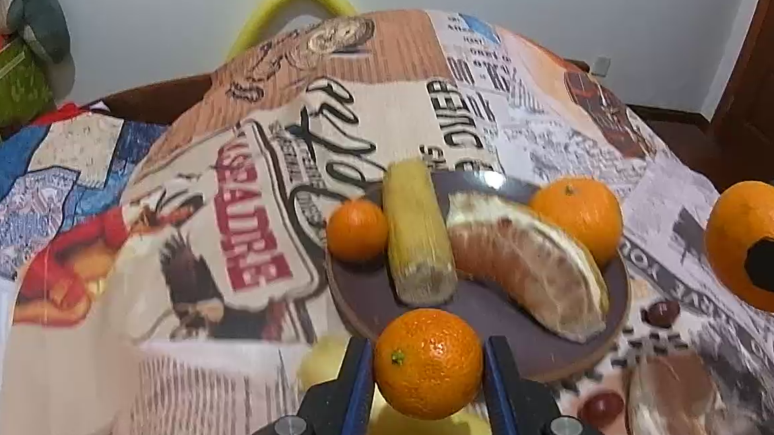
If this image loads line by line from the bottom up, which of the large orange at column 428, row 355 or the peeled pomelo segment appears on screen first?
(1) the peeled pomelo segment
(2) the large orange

2

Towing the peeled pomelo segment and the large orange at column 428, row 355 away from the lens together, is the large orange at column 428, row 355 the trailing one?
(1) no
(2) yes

2

